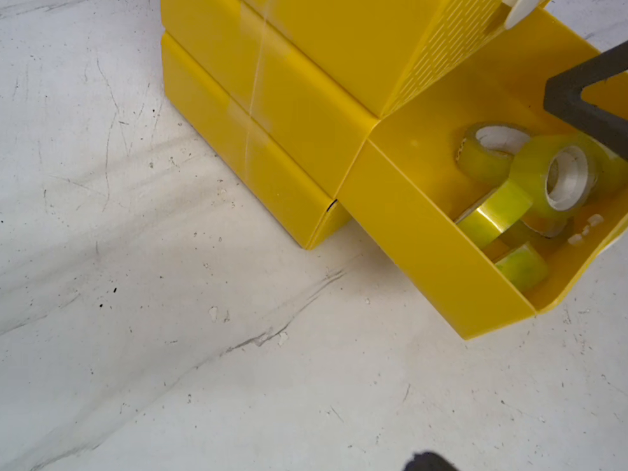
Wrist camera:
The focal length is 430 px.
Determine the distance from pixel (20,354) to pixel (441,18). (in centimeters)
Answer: roughly 31.6 cm
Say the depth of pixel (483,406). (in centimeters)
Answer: roughly 35.3 cm
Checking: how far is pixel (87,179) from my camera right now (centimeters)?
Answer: roughly 34.5 cm
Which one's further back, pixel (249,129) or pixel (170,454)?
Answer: pixel (249,129)
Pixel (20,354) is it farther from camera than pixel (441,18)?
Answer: yes
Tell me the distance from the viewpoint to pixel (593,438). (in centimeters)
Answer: roughly 36.6 cm
